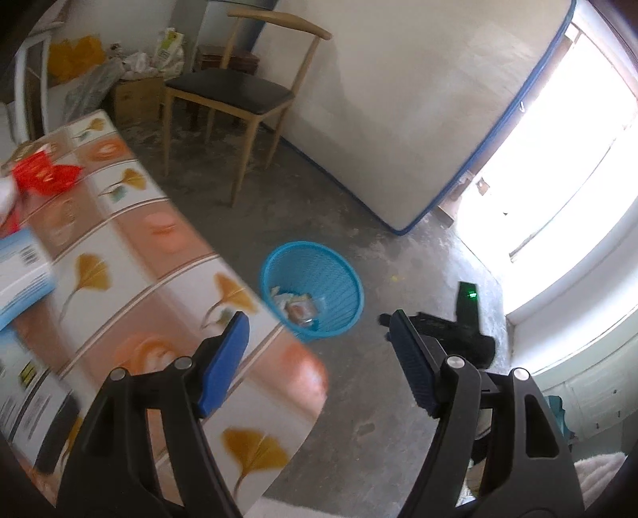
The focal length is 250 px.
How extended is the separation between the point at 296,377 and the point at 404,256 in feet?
3.45

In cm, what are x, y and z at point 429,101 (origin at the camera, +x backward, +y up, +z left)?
(-83.2, 65.9, -47.1)

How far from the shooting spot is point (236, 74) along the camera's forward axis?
0.74 metres

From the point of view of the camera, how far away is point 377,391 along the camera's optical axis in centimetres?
67.8

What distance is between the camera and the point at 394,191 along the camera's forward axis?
1115mm

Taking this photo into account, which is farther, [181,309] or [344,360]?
[344,360]

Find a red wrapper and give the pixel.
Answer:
(44,177)

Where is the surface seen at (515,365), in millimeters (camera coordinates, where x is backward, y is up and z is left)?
(-988, -660, -1158)

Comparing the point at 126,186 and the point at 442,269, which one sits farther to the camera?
the point at 442,269

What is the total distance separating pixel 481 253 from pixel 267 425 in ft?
6.36

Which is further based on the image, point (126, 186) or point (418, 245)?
point (418, 245)

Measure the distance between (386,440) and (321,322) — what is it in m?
0.45

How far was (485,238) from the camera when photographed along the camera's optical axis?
5.971ft

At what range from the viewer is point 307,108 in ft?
3.78

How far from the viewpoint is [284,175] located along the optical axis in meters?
1.14

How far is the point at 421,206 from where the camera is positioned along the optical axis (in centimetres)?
107.7

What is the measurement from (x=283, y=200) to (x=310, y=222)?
0.16 meters

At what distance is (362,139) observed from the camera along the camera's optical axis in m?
1.08

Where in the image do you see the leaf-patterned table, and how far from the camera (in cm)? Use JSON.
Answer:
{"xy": [132, 295], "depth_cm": 15.2}
